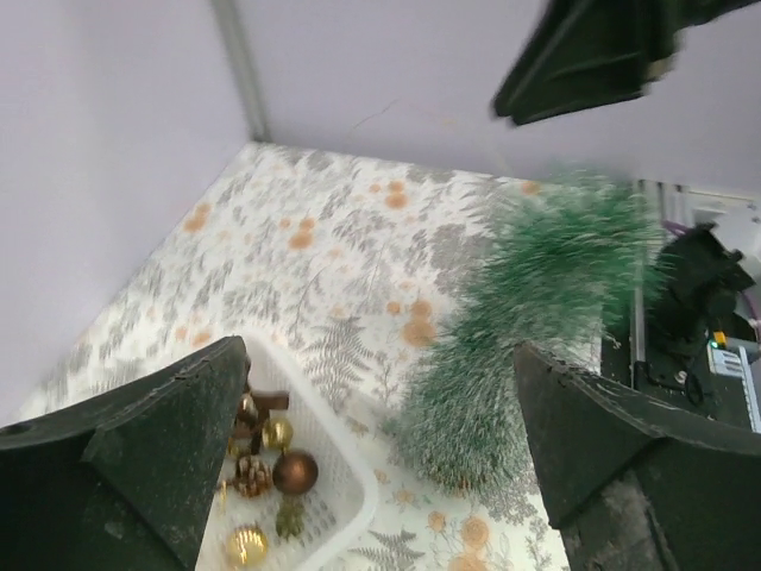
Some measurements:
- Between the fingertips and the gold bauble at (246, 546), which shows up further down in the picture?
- In the picture, the gold bauble at (246, 546) appears further down.
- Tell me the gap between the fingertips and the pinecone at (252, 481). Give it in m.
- 0.393m away.
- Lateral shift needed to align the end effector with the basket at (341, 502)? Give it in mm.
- For the basket at (341, 502): 41mm left.
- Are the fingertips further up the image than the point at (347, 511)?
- Yes.
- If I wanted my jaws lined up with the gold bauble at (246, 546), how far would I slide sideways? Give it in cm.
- From here, 12.9cm left.
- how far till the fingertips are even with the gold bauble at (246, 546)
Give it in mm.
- Roughly 16mm ahead of the tips.
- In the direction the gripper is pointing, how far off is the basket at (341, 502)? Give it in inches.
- It's 2.5in.
